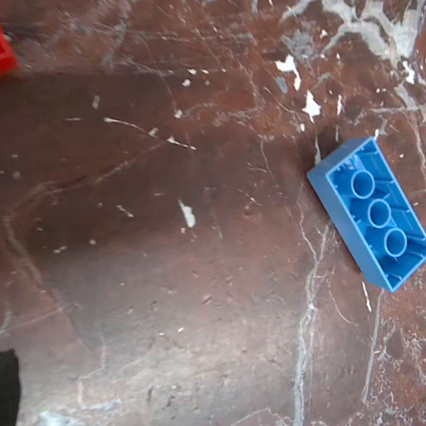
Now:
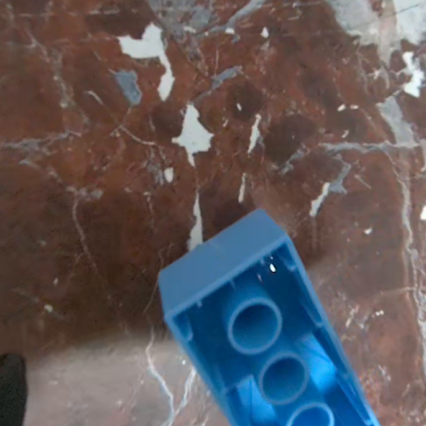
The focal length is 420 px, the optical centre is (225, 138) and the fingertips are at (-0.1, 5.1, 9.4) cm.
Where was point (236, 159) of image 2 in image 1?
[332, 118]
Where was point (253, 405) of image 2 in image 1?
[367, 227]
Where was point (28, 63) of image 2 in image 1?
[239, 76]
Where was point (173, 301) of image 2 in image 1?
[325, 171]
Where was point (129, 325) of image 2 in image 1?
[290, 209]
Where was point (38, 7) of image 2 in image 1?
[242, 50]
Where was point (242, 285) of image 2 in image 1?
[355, 161]
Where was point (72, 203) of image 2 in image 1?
[260, 143]
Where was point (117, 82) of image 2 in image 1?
[276, 82]
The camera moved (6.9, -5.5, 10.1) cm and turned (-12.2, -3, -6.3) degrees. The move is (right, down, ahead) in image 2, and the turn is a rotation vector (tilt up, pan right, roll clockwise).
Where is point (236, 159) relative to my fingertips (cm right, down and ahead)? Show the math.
Match in image 1: (332, 118)
Lens distortion: small
Corrected for the turn = (332, 118) rotated by (12.2, 3, 6.3) degrees = (366, 39)
Shift in x = 366 - 236 = 130 px
Pixels from centre = 366 - 225 = 141 px
Depth = (focal length * move right - pixels from centre * move ahead) / shift = (420 * 6.9 - 141 * 10.1) / 130 = (2898 - 1424.1) / 130 = 1473.9 / 130 = 11.3 cm
Right of the camera = (x - centre x) * depth / focal length = (236 - 225) * 11.3 / 420 = 0.3 cm
Down from the camera = (y - centre y) * depth / focal length = (159 - 138) * 11.3 / 420 = 0.6 cm
Offset = (right, down, depth) - fingertips = (0.3, 0.6, 11.3) - (-0.1, 5.1, 9.4) = (0.4, -4.5, 1.9) cm
Is that point where the fingertips would close? no
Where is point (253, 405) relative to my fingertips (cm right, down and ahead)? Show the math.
Match in image 1: (367, 227)
Lens distortion: small
Corrected for the turn = (367, 227) rotated by (12.2, 3, 6.3) degrees = (382, 153)
Shift in y = 153 - 405 = -252 px
Pixels from centre = 153 - 138 = 15 px
Depth = (focal length * move down - pixels from centre * move ahead) / shift = (420 * (-5.5) - 15 * 10.1) / (-252) = (-2310 - 151.5) / (-252) = -2461.5 / (-252) = 9.8 cm
Right of the camera ≈ 0.7 cm
Down from the camera ≈ 5.8 cm
Offset = (right, down, depth) - fingertips = (0.7, 5.8, 9.8) - (-0.1, 5.1, 9.4) = (0.8, 0.7, 0.4) cm
Is that point where the fingertips would close? yes
